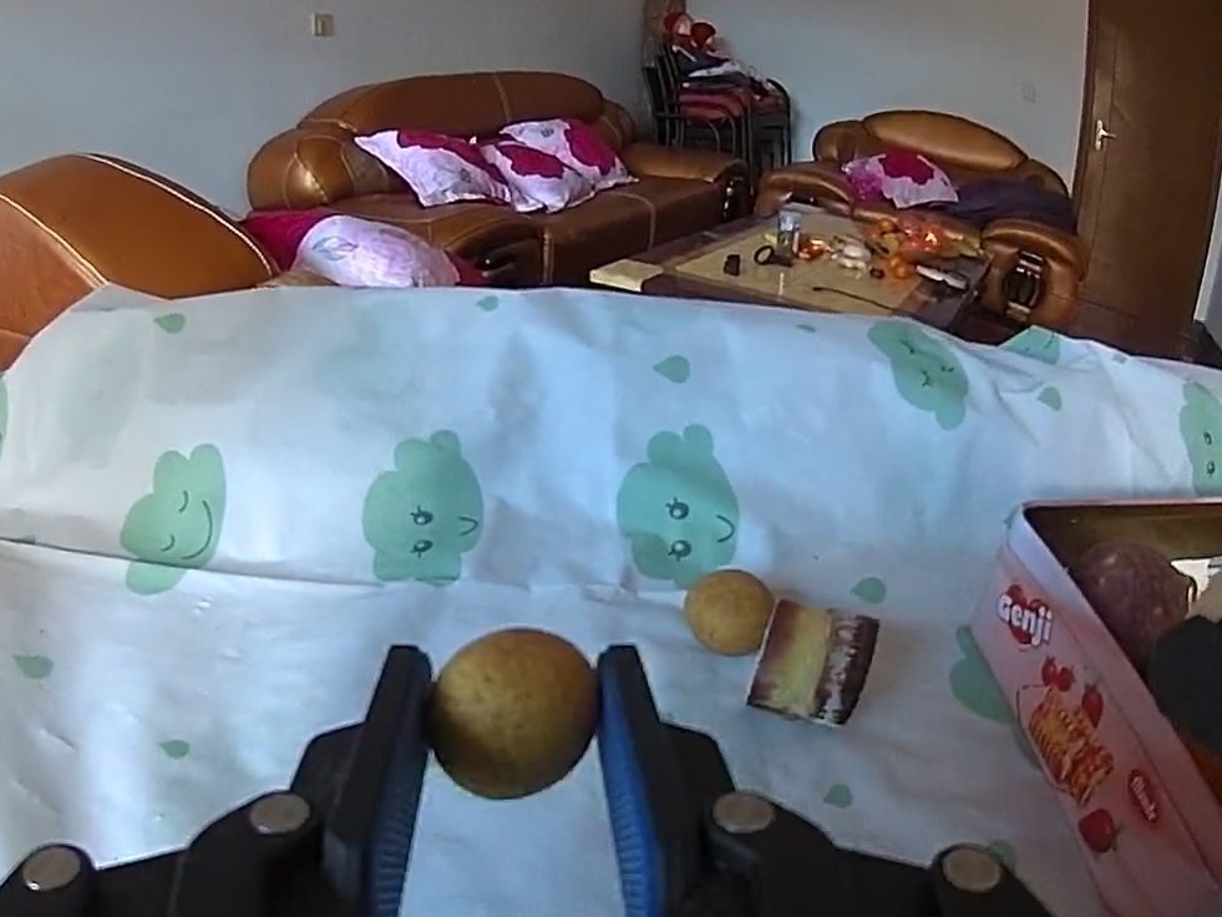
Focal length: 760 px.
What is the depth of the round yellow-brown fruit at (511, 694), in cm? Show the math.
Actual size ≈ 2.5 cm
Endpoints: (511, 629), (511, 798)
Size in the image = 798 - 629 = 169 px
Distance from the camera = focal length * actual size / size in the image = 760 * 2.5 / 169 = 11.2 cm
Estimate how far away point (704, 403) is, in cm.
28.1
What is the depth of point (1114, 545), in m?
0.18
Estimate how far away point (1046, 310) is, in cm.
259.1
